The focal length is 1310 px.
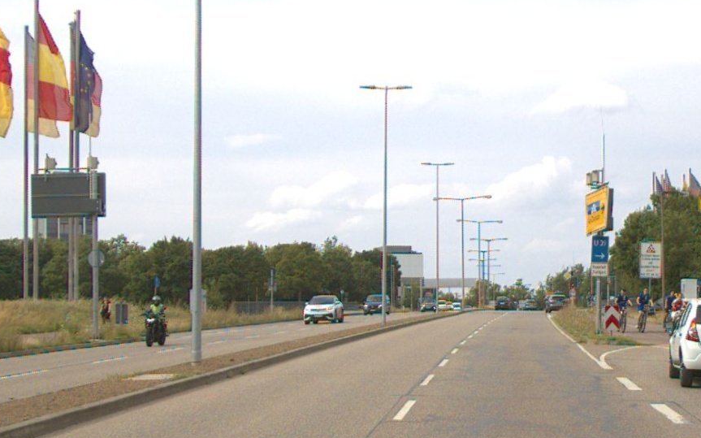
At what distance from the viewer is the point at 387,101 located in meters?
59.7

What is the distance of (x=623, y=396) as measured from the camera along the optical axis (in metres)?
20.3

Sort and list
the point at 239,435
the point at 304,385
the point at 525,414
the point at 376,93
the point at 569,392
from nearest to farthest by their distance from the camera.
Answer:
the point at 239,435 < the point at 525,414 < the point at 569,392 < the point at 304,385 < the point at 376,93

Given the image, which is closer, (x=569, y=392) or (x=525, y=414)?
(x=525, y=414)

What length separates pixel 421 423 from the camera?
52.8 ft

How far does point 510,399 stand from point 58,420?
7.58 meters

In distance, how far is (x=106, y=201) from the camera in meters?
48.3

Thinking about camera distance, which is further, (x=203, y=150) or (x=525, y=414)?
(x=203, y=150)

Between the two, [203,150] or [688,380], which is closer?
[688,380]

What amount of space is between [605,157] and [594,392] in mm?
25174

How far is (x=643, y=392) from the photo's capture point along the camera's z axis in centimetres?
2146

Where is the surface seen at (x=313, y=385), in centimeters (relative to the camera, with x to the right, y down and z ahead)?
(-65, 276, 2293)

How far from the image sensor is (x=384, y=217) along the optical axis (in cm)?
5945

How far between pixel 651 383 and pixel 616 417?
7.30 m

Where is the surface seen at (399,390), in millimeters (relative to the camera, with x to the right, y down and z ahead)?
(802, 2711, 21799)

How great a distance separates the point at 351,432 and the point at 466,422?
1839 mm

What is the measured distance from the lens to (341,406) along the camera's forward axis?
60.6 feet

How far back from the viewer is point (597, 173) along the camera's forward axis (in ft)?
146

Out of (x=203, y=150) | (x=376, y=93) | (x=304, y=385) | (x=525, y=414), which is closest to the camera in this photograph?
(x=525, y=414)

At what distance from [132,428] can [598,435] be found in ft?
17.7

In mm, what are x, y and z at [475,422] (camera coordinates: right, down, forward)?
(1543, 2404, 16096)

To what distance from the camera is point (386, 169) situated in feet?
196

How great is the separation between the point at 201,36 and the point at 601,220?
22099 millimetres
